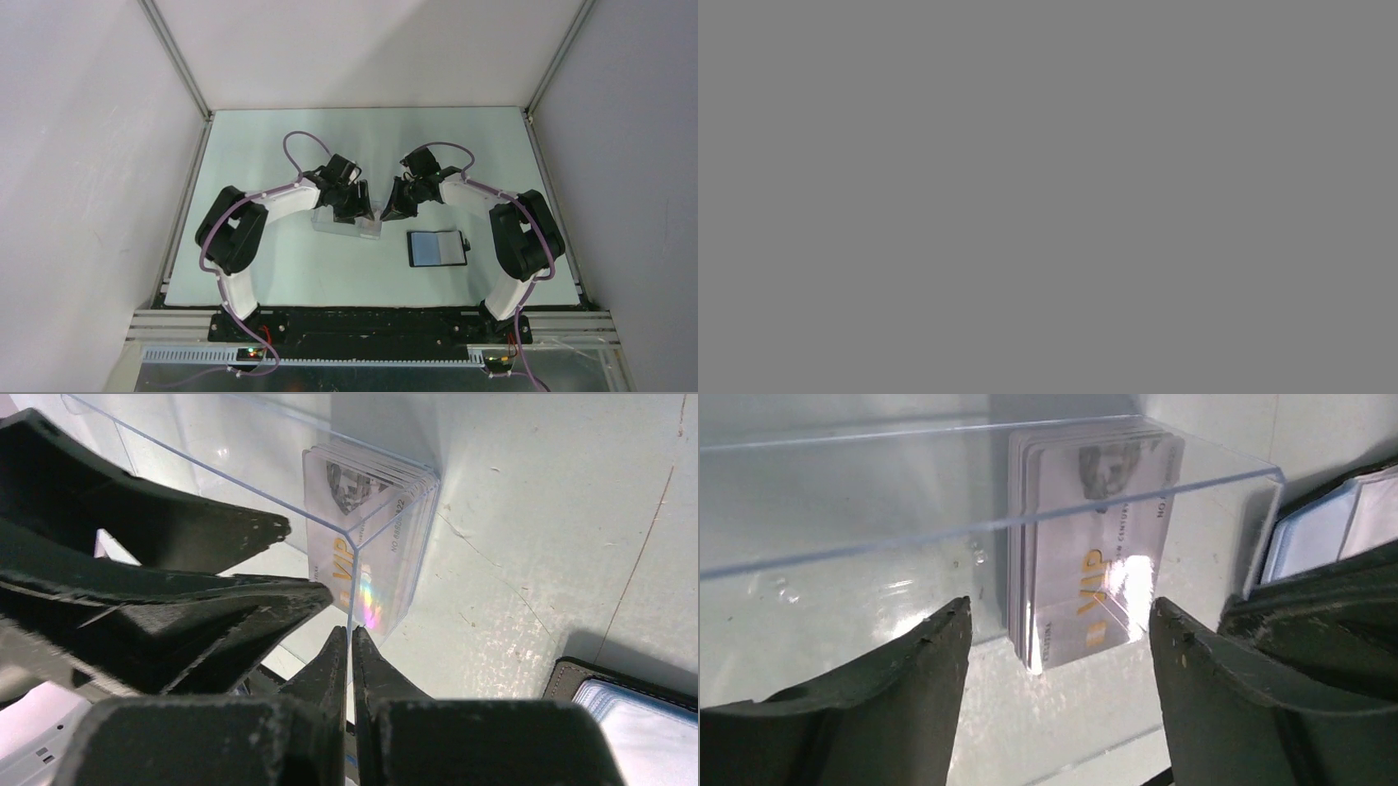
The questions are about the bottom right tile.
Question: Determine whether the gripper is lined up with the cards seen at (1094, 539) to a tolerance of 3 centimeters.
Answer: Yes.

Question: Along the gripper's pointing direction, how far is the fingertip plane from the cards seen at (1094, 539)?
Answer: 21 millimeters along the approach axis.

